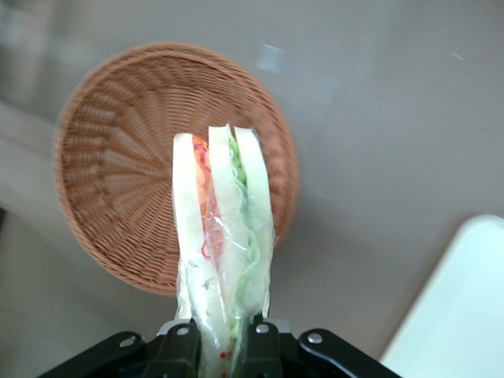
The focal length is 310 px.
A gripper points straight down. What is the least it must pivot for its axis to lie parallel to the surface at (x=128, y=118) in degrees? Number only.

75

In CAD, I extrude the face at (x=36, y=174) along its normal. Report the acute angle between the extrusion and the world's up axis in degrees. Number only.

0

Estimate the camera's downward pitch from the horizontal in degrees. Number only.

79

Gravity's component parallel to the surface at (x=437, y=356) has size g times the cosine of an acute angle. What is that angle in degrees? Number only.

89

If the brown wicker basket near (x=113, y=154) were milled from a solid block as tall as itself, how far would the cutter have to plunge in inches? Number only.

2.0

